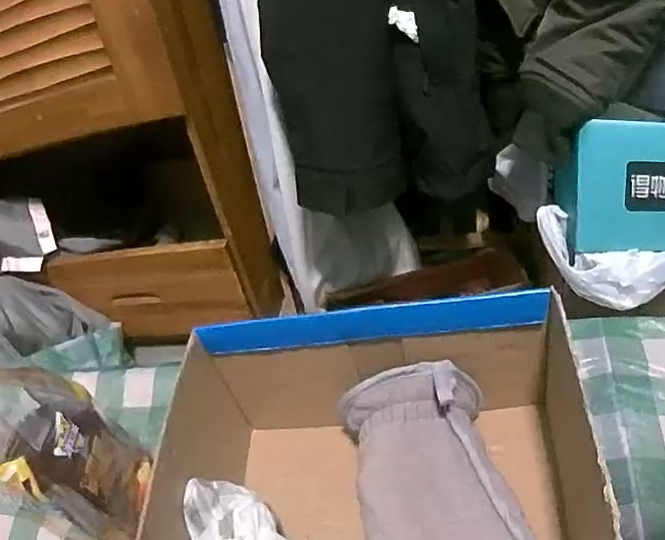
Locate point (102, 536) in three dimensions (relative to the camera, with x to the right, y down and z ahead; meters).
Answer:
(-0.158, 0.169, 0.361)

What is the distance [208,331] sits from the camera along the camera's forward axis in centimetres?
37.8

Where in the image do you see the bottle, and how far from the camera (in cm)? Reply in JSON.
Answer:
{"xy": [39, 447], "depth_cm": 30.8}

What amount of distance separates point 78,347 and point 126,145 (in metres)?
0.629

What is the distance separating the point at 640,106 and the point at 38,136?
74.8cm

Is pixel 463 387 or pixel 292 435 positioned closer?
pixel 463 387

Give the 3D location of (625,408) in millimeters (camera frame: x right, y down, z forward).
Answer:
(198, 90, 376)

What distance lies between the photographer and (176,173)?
46.75 inches

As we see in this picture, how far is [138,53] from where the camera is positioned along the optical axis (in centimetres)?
68.0

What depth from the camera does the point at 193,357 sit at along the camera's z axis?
1.217 ft

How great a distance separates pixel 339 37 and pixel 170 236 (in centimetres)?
64.9

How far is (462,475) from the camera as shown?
33.2 centimetres

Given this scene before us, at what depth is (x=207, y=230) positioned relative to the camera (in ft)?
3.767

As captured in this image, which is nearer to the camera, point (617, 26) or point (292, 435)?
point (292, 435)

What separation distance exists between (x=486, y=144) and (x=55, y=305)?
704mm

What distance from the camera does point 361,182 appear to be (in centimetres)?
63.1

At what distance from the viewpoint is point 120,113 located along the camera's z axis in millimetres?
738
